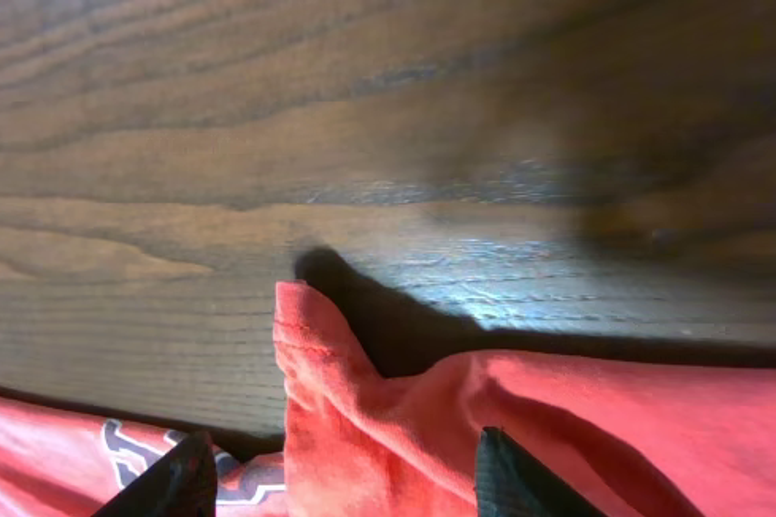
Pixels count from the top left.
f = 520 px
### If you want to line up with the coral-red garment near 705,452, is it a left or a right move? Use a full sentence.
The coral-red garment near 705,452 is positioned to the gripper's right.

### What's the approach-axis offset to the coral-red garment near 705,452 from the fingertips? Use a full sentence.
Along where the gripper points, the separation between its tips and the coral-red garment near 705,452 is 0.016 m.

